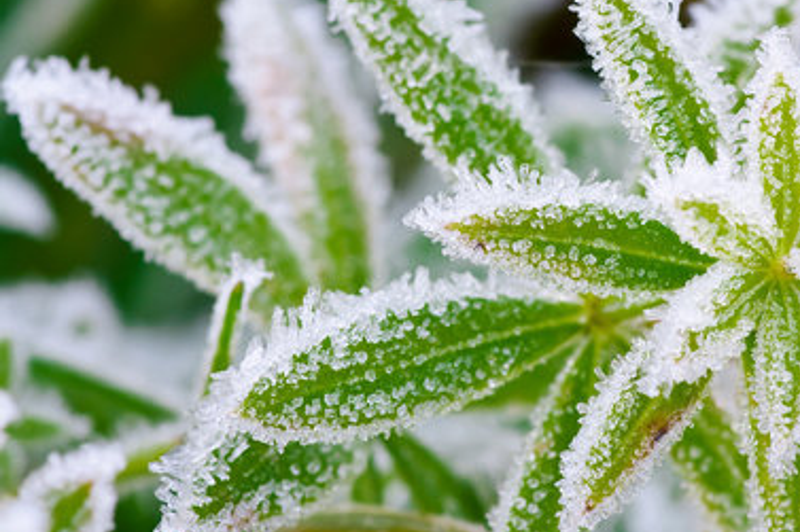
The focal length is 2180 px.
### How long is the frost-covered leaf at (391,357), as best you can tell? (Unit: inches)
approximately 0.6 inches

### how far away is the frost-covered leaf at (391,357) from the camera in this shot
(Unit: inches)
approximately 3.7 inches

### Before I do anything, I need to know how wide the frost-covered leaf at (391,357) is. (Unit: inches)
approximately 0.2 inches

